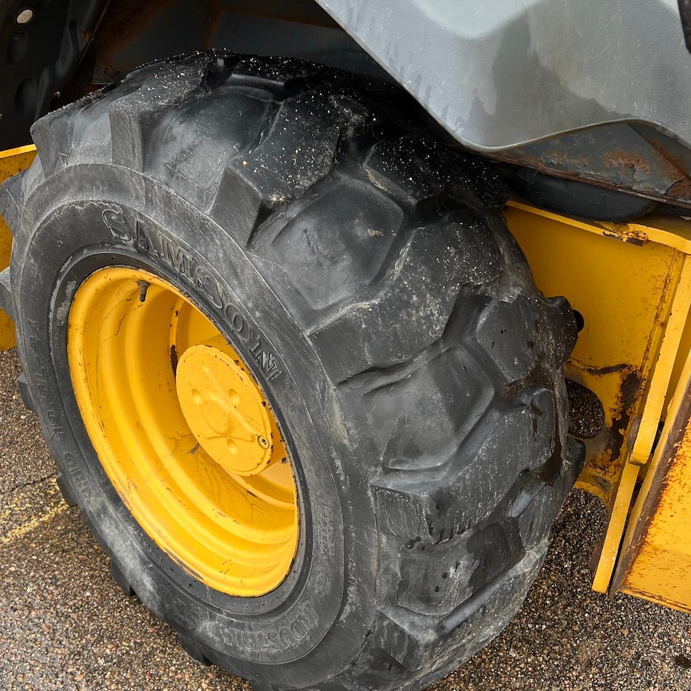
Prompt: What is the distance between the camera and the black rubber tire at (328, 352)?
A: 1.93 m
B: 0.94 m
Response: A

